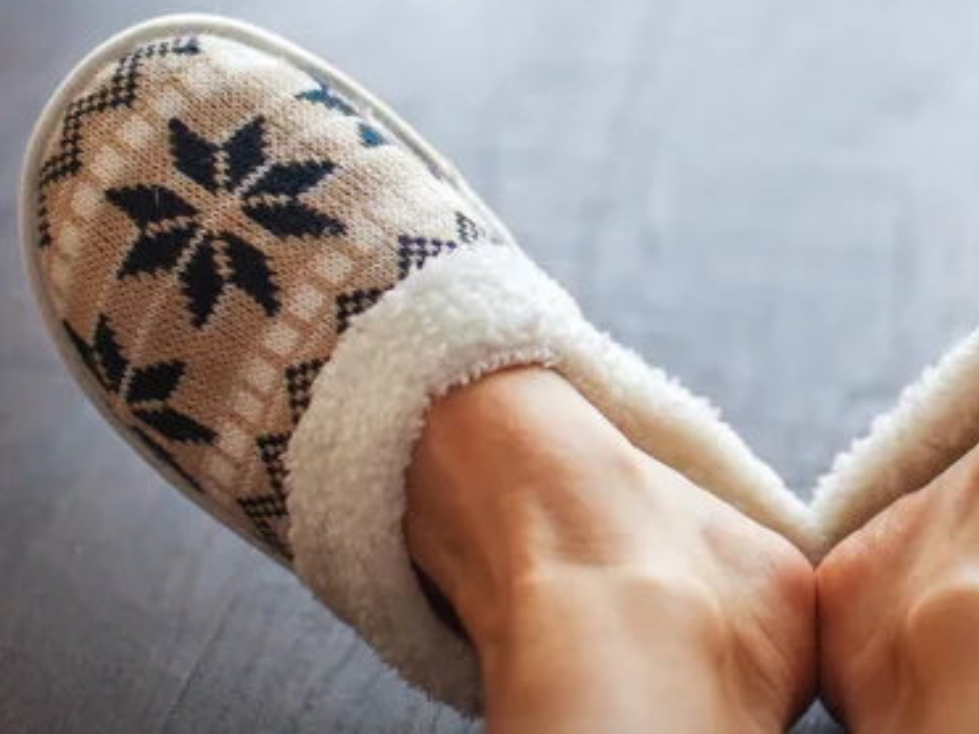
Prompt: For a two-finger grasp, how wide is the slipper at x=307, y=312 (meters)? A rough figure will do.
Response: 0.10 metres.

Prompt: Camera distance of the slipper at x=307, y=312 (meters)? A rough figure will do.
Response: 0.72 metres.

